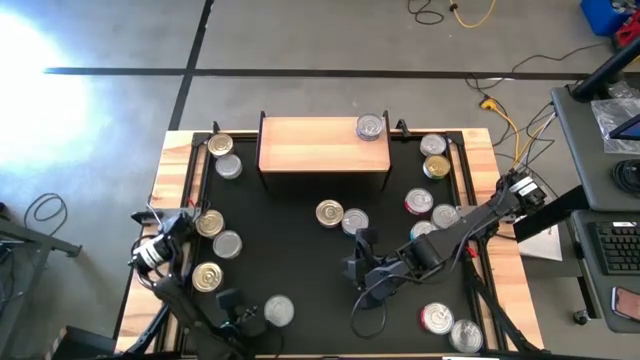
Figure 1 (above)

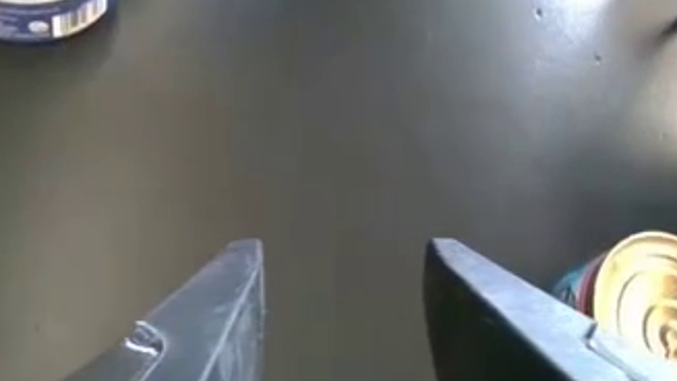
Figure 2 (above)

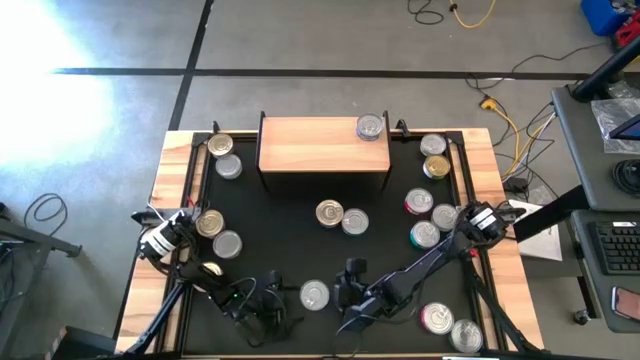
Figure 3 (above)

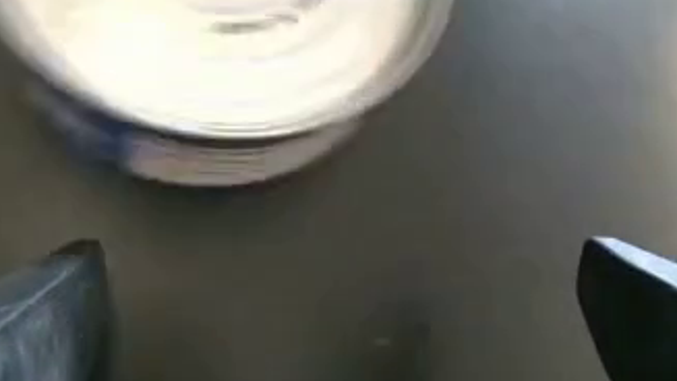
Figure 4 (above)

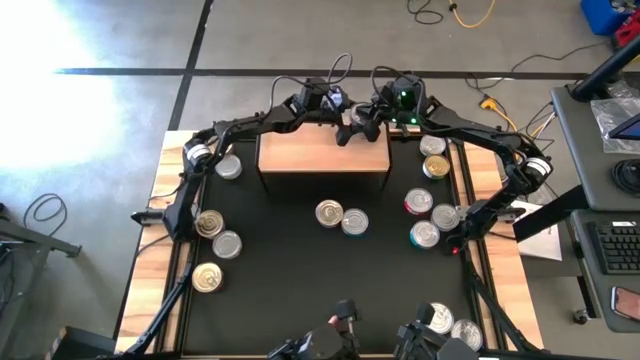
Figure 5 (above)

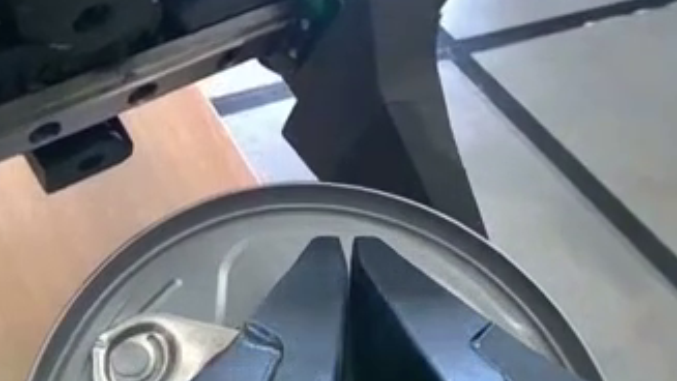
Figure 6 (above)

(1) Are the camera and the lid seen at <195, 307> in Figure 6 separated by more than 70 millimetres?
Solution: Yes
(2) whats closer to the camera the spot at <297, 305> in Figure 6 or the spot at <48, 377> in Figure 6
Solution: The spot at <297, 305> in Figure 6
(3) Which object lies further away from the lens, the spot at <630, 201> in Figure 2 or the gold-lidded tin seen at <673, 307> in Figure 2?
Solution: The spot at <630, 201> in Figure 2
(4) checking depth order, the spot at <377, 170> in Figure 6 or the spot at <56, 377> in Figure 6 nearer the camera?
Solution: The spot at <56, 377> in Figure 6
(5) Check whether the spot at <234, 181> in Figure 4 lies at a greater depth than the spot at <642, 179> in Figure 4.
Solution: No
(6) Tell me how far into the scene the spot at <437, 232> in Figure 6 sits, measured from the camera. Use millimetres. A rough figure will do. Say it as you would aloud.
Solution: One hundred twenty-two millimetres
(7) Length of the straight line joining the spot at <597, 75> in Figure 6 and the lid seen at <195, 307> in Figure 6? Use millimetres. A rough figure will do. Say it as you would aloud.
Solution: Two thousand one hundred fifty-six millimetres
